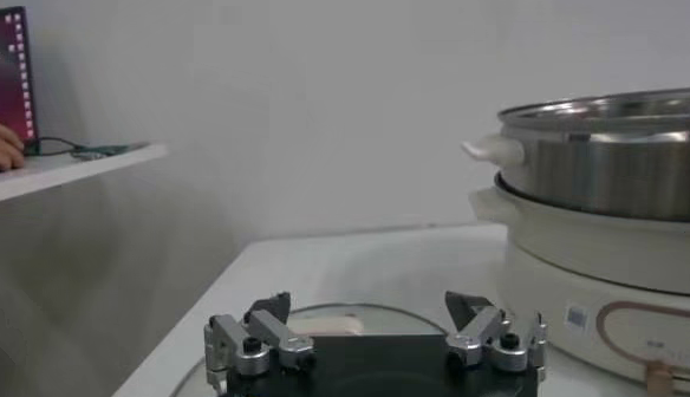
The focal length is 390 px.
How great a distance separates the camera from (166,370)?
410 mm

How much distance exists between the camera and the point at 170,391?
37.6 centimetres

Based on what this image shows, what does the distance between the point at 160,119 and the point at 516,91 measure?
2.120 feet

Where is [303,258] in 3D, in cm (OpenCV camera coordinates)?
(-7.1, 10.1, 65.8)

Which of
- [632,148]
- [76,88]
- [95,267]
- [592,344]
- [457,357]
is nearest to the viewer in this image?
[457,357]

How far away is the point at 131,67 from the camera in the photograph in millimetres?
720

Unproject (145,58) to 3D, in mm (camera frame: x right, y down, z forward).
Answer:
(-363, -255, 712)

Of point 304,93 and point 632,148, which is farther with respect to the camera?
point 304,93

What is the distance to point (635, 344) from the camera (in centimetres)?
30.0

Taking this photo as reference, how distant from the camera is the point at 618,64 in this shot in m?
0.619

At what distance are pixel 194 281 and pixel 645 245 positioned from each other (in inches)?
30.72

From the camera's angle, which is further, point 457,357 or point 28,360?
point 28,360

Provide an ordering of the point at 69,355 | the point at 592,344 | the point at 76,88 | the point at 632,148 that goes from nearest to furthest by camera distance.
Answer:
the point at 632,148, the point at 592,344, the point at 76,88, the point at 69,355

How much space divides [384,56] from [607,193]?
0.461 metres

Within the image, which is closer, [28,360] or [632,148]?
[632,148]

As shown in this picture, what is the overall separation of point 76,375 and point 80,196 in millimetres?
464

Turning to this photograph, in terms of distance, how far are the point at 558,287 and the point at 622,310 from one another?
0.168 feet

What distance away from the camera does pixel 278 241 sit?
29.45 inches

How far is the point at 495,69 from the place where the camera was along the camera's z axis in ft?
2.118

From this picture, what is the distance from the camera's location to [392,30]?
2.131 feet

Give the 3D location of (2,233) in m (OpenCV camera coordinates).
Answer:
(-0.744, 0.076, 0.840)

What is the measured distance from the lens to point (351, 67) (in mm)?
674

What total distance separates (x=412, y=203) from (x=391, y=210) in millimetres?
42
